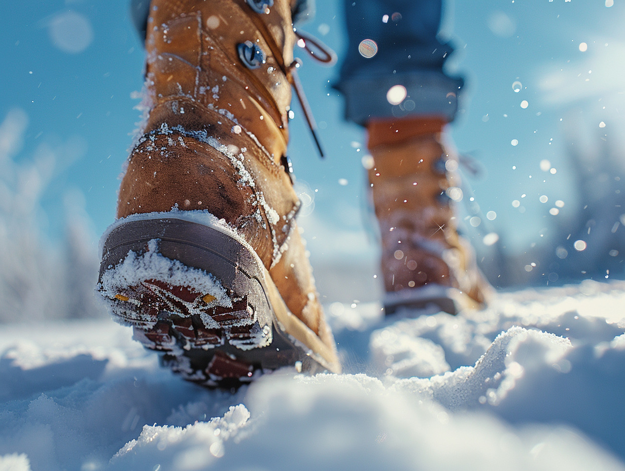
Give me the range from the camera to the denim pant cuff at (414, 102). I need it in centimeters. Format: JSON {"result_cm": 45.4}
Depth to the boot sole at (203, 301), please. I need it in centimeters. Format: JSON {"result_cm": 17.8}
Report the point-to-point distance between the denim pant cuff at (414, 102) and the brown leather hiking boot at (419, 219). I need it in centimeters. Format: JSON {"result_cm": 13.4}
